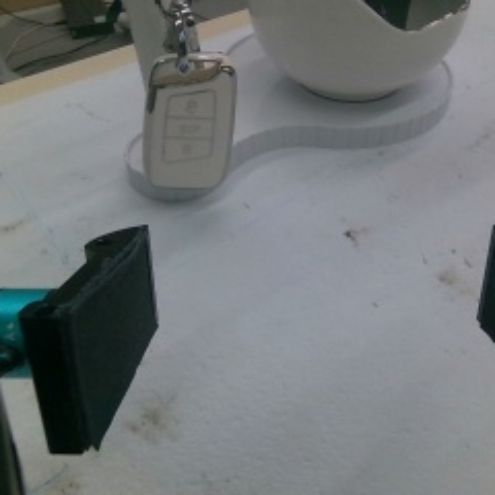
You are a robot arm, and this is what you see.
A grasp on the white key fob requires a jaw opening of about 1.5 in.
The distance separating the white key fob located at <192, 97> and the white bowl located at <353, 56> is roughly 3.9 in.
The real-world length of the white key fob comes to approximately 2.5 in.
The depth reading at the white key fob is 7.6 in.
